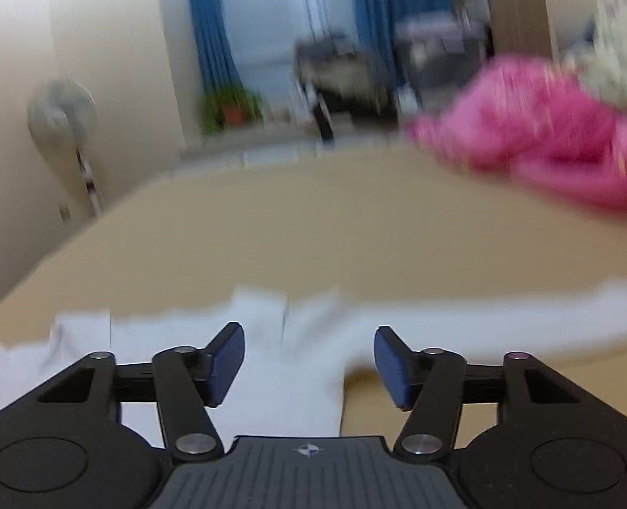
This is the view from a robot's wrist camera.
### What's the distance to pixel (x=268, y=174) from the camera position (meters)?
1.461 meters

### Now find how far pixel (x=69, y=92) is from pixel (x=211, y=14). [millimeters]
1335 millimeters

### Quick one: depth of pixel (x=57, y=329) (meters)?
0.544 meters

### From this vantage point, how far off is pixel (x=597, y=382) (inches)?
13.2 inches

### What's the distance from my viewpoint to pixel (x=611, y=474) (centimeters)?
4.1 centimeters

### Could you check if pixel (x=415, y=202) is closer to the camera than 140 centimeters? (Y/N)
Y

